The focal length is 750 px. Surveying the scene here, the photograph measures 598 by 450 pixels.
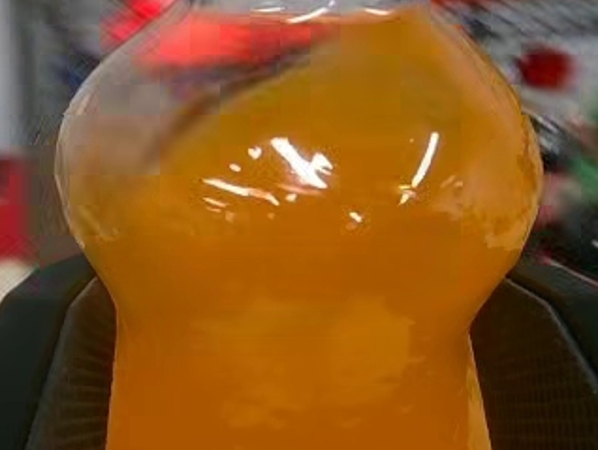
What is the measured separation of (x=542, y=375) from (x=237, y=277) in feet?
0.114

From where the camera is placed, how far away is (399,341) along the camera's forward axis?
8.4 cm

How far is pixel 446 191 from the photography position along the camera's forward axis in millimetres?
79

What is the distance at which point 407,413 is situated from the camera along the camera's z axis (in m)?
0.089

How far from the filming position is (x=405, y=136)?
79mm

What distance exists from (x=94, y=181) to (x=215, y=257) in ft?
0.053

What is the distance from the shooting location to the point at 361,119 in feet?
0.258

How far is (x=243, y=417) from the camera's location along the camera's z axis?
8.5cm

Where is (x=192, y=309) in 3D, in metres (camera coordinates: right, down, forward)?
(-0.011, 0.009, 0.079)

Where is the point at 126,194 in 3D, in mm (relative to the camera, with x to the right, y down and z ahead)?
(-18, -3, 78)

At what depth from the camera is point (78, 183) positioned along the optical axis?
0.266 ft

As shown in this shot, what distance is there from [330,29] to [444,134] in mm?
17

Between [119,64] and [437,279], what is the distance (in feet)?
0.143

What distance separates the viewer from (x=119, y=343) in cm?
8.8

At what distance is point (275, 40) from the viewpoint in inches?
3.16

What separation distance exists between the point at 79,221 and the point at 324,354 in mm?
31

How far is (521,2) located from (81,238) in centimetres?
23.5

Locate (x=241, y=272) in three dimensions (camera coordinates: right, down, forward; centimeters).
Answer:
(-0.6, 0.5, 7.7)
